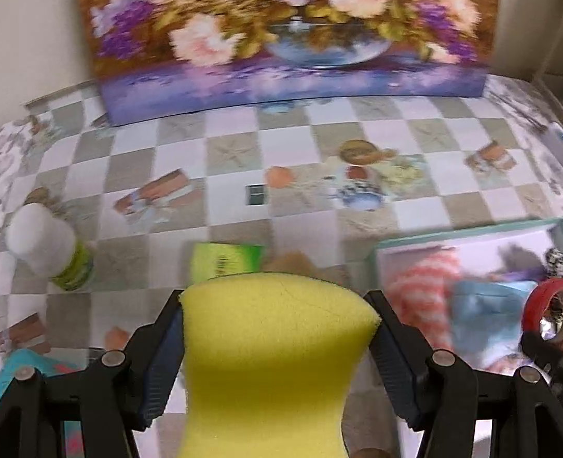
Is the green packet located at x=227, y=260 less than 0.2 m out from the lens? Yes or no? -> no
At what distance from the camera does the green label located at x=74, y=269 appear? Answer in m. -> The green label located at x=74, y=269 sits about 0.256 m away.
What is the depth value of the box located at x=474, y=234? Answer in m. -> The camera is 0.297 m from the box located at x=474, y=234.
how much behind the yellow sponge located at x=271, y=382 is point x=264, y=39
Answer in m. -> Looks like 0.244 m.
